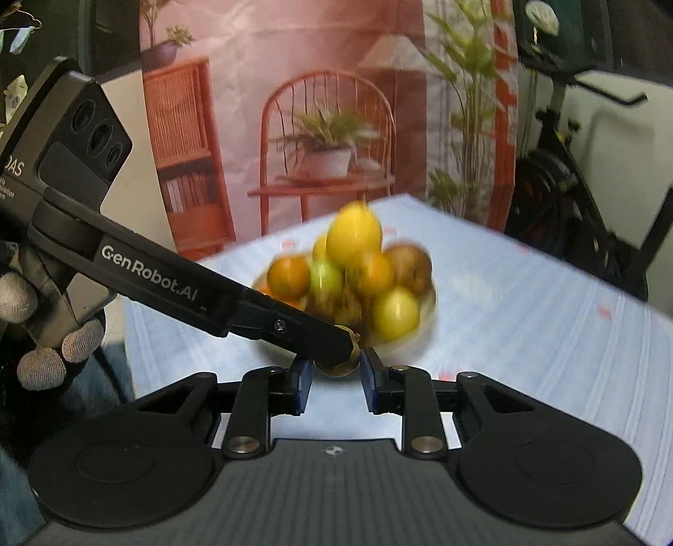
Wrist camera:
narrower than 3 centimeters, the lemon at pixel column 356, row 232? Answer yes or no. no
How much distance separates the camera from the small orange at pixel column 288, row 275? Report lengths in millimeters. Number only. 277
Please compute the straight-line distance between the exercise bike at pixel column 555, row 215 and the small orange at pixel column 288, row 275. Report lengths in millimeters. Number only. 1120
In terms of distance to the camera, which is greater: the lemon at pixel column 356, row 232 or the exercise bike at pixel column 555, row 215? exercise bike
